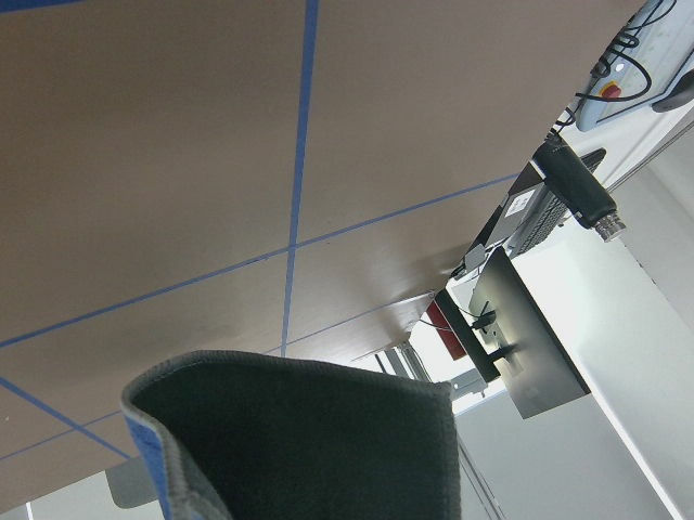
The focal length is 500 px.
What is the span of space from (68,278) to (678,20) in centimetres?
94.1

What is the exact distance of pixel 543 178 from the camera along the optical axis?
1.037 metres

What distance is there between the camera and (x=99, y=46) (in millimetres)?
329

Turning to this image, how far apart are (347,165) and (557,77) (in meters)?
0.287

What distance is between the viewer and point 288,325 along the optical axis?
0.946 meters

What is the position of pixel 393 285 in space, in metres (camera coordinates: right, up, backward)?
(0.092, -0.046, -1.023)

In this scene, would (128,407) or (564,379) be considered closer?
(128,407)

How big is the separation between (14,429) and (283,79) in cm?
72.3

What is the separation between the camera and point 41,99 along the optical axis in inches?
13.48

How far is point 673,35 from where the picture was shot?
0.824 metres

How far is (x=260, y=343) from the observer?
966 mm

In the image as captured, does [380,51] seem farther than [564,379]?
No

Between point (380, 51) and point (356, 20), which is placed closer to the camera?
point (356, 20)

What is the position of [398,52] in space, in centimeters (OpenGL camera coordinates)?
(4.6, 19.2, -45.9)

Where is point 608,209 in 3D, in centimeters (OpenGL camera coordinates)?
(49.2, 10.1, -94.9)

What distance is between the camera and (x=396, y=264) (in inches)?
36.53

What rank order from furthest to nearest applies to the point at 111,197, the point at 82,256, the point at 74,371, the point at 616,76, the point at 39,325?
the point at 616,76, the point at 74,371, the point at 39,325, the point at 82,256, the point at 111,197

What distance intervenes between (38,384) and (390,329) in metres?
0.823

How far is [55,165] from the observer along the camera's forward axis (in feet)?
1.296

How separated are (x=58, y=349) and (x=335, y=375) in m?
0.576

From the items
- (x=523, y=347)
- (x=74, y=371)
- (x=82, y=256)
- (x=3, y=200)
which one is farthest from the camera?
(x=523, y=347)

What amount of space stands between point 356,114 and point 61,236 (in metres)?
0.303

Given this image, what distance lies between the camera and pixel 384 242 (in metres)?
0.814
